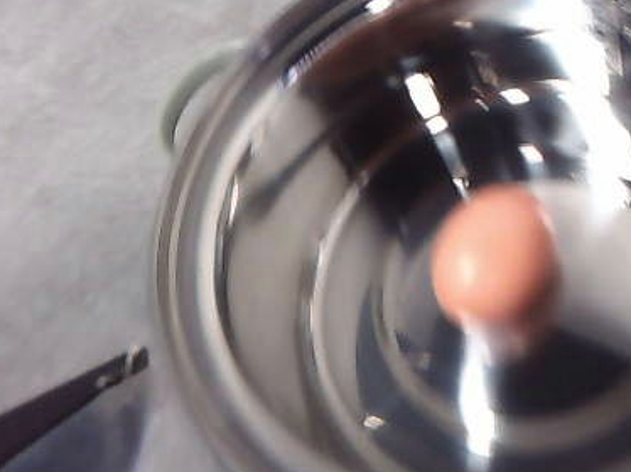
Is the egg sitting left or right of the fingertips? Answer in JSON.
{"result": "right"}
Teleop check — nudging the hand 31cm forward, would it still be short of the egg? Answer in JSON.
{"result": false}
